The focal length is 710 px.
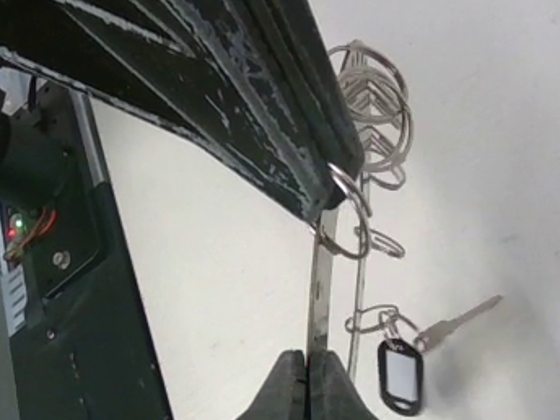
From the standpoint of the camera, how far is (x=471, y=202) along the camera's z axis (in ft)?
1.192

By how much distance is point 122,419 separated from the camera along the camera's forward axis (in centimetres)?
45.2

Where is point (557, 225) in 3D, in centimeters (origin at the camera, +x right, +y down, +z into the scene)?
(13.4, 0.8, 33.2)

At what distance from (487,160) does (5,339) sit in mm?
397

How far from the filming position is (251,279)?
0.430 m

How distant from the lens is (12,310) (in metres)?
0.561

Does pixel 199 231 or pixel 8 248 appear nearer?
pixel 199 231

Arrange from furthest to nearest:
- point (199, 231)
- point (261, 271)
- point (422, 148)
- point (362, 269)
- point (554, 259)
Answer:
point (199, 231) > point (261, 271) > point (422, 148) > point (362, 269) > point (554, 259)

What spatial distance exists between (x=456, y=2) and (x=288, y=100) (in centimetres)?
32.6

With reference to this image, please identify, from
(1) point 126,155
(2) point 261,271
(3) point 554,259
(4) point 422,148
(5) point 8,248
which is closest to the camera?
(3) point 554,259

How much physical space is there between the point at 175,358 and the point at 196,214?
0.322ft

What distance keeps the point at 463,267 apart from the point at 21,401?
346 millimetres

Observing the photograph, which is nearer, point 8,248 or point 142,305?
point 142,305

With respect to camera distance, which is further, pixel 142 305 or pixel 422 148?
pixel 142 305

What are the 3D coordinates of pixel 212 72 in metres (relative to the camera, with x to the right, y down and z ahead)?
(-0.011, -0.023, 0.122)

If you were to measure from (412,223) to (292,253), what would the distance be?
0.078 meters

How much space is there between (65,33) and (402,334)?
0.852 feet

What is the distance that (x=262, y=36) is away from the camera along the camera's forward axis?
117 mm

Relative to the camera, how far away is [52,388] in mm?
500

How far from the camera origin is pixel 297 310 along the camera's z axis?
403mm

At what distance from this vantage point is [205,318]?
1.444 ft

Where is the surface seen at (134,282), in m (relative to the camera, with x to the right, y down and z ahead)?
(-0.101, 0.051, 0.494)

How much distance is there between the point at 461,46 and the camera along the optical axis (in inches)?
15.83
